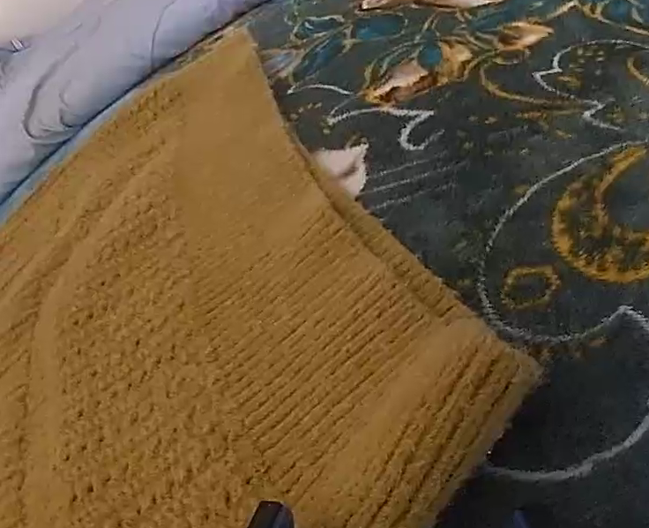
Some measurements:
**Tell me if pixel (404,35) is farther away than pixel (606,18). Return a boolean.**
true

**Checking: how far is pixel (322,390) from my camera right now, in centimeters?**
16.3 cm

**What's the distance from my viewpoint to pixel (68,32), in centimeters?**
100.9 cm

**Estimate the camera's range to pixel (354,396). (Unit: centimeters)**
15.5 cm

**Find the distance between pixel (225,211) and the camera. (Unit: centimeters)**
25.5 cm

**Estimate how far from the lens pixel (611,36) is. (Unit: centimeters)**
23.0 cm

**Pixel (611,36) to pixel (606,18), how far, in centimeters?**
2.3 cm

